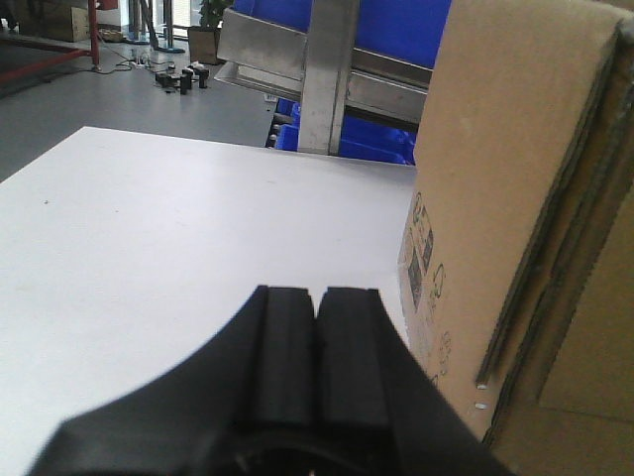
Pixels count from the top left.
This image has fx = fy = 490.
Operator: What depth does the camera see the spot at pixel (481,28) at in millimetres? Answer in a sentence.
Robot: The depth is 261 mm.
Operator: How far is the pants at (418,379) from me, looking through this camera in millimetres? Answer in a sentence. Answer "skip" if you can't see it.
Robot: skip
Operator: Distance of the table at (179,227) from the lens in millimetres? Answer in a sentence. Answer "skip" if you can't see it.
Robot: The depth is 494 mm.
